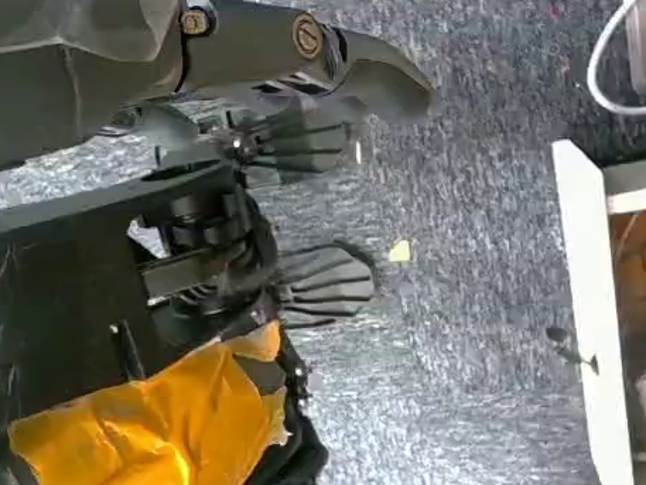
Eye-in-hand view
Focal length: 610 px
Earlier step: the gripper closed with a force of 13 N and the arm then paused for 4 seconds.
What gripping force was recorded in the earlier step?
The recorded gripping force was 13 N.
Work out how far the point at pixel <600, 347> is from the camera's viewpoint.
74.5 cm
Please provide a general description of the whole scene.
The view shows dark robotic hardware on the left, with ribbed gripping fingers extending over a speckled grey carpet. Bright material covers part of the hardware at the lower left, and a small pale scrap lies on the carpet. Part of a white-edged object stands at the right, with a white cable above it.
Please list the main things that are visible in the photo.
Dark mechanical parts, ribbed fingers, orange-yellow material, carpet, a small pale yellow scrap, a white-edged object, a white cable
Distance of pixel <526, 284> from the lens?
88.5 cm
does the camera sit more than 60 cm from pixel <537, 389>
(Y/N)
Y
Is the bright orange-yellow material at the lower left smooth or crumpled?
Crumpled
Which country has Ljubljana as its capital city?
Slovenia
